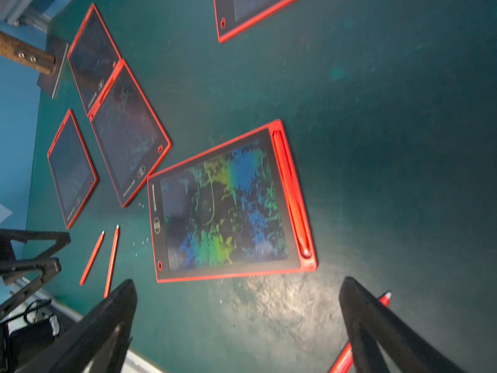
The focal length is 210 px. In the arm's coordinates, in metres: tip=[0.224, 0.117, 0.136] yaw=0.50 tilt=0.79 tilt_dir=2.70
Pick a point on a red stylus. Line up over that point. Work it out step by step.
Red stylus: pixel (289, 193)
Going straight down, the gripper lands at: (305, 252)
Error right in the picture ≈ -0.013 m
Error up in the picture ≈ 0.053 m
Picture right, in the arm's axes = (cos(yaw), sin(yaw)) = (cos(0.50), sin(0.50)) = (0.878, 0.479)
Picture up, in the arm's axes = (-sin(yaw), cos(yaw)) = (-0.479, 0.878)
Move = error right × picture right + error up × picture up = -0.013 × (0.878, 0.479) + 0.053 × (-0.479, 0.878) = (-0.037, 0.040) m
Target = tip + move = (0.224, 0.117) + (-0.037, 0.040) = (0.187, 0.157) m
Distance to move = √((-0.037)² + 0.040²) = 0.054 m
Lined up to begin with (within 0.02 m)? 0.054 ≥ 0.02, so no
